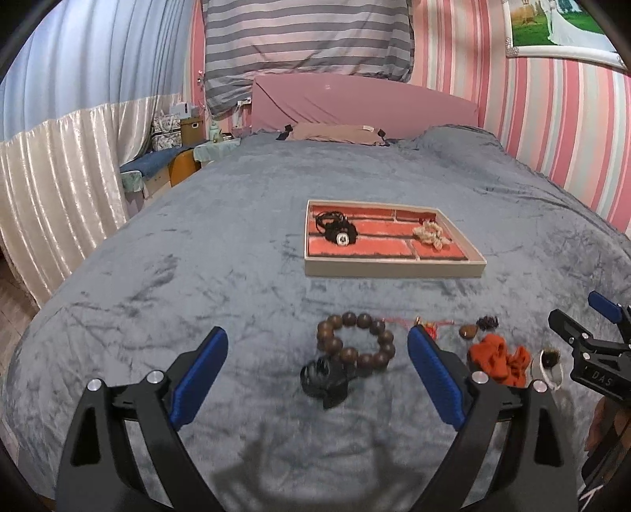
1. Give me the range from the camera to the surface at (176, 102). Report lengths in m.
1.659 metres
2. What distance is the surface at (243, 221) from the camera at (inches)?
20.3 inches
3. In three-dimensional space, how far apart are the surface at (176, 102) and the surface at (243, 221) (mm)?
2150 millimetres
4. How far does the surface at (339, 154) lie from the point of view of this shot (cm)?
113.2 centimetres
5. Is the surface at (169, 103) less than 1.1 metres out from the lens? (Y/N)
N
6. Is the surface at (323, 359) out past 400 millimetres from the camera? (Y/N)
N
